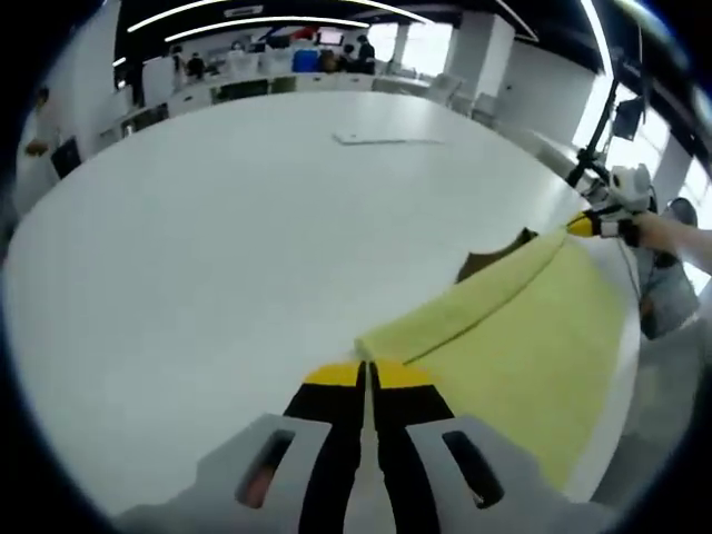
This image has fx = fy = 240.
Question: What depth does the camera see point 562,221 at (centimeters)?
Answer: Around 32.9 cm.

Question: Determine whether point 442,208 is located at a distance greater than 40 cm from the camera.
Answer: No.

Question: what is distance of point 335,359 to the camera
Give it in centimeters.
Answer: Around 13.3 cm.

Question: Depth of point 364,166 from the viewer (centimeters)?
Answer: Around 30.4 cm.

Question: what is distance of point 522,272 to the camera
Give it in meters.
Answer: Around 0.200 m.

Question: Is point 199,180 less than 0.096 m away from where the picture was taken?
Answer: No.

